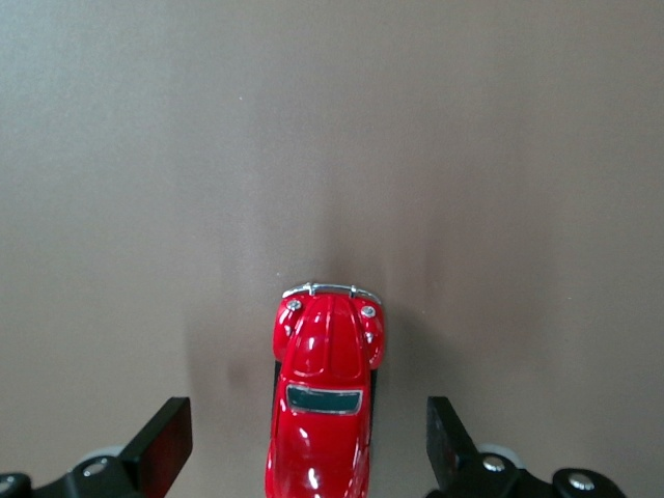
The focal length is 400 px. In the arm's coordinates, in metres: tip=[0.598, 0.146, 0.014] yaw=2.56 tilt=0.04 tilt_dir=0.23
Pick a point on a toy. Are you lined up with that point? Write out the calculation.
Toy: pixel (322, 415)
Spot straight below the gripper: (310, 405)
Offset right in the image ≈ 0.006 m
Offset up in the image ≈ 0.009 m, after correcting for the viewing angle (in raw pixels, the point is below the landing spot)
Image right, in the arm's axes = (cos(yaw), sin(yaw)) = (cos(2.56), sin(2.56)) = (-0.836, 0.549)
Image up, in the arm's axes = (-sin(yaw), cos(yaw)) = (-0.549, -0.836)
Move = offset right × image right + offset up × image up = 0.006 × (-0.836, 0.549) + 0.009 × (-0.549, -0.836) = (-0.010, -0.004) m
Goal = tip + move = (0.598, 0.146) + (-0.010, -0.004) = (0.588, 0.142) m
Length of the move = √((-0.010)² + (-0.004)²) = 0.011 m
Lined up (within 0.02 m)? 0.011 < 0.02, so yes
